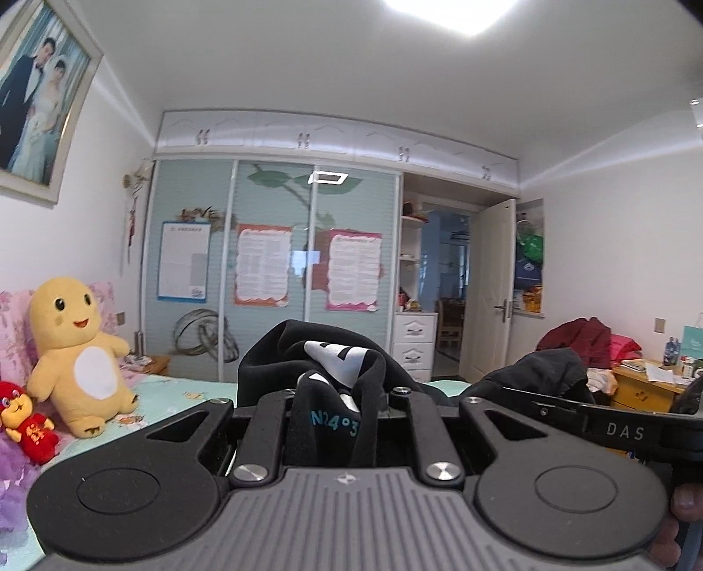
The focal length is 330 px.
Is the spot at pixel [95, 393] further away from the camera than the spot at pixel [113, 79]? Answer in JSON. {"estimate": false}
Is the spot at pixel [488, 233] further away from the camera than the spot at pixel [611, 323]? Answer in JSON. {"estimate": true}
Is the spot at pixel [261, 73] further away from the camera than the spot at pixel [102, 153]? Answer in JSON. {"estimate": true}
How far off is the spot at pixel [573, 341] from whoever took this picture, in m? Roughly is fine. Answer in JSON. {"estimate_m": 1.6}
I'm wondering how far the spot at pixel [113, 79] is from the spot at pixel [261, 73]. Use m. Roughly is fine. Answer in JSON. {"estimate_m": 1.0}
